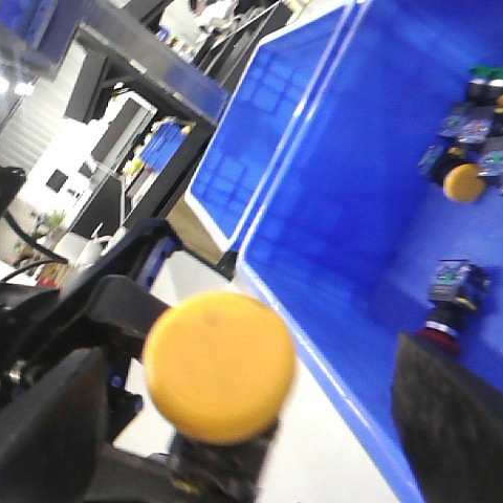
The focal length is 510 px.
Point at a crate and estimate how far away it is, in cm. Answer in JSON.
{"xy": [228, 186], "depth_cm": 100.2}
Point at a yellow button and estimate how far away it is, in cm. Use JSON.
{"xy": [219, 351], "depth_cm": 12.2}
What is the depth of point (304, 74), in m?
0.942
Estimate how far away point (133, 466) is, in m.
0.163
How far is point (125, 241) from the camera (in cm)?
24.4
